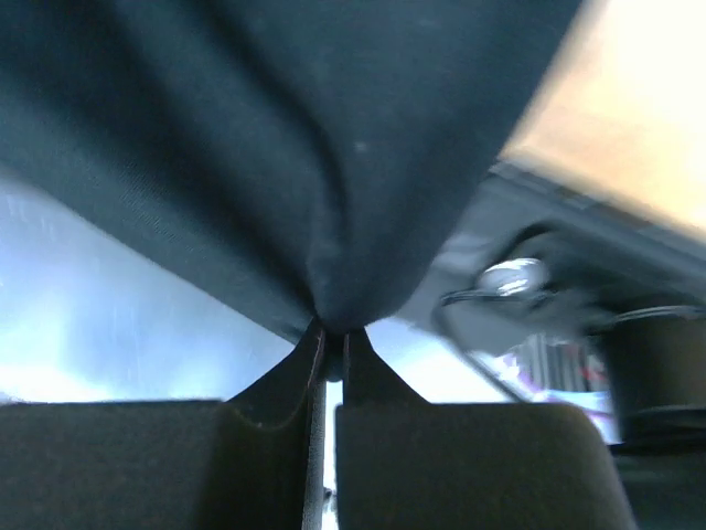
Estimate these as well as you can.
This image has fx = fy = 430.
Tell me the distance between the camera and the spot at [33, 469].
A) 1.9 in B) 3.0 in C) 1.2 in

C) 1.2 in

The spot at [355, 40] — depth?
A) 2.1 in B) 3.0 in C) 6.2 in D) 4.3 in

C) 6.2 in

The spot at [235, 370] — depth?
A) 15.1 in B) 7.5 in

A) 15.1 in

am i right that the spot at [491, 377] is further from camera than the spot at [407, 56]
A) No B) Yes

B) Yes

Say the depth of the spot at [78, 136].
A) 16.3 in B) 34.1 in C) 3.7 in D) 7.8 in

D) 7.8 in

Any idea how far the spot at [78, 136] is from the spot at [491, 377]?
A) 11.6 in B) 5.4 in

A) 11.6 in

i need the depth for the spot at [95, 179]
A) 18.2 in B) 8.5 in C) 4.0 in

B) 8.5 in

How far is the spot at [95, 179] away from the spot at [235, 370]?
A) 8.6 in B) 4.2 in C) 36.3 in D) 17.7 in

A) 8.6 in

